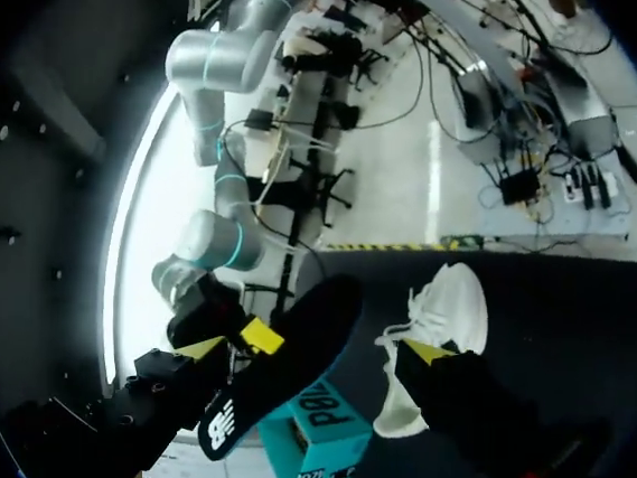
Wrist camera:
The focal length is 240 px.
> How far back from the surface at <307, 56> is the surface at <181, 158> along the optical axis? [meters]
0.40 m.
> the surface at <479, 172> further from lens than the surface at <395, 211>
Reply YES or NO.
NO.
> I'd like to know which is nearer the camera: the surface at <318, 187> or the surface at <429, 294>.
The surface at <429, 294>.
> Estimate the distance that separates the surface at <181, 158> and the surface at <429, 294>. [meters]
3.43 m.
> What's the distance from my viewpoint to the surface at <401, 233>? [meters]
1.57 m.
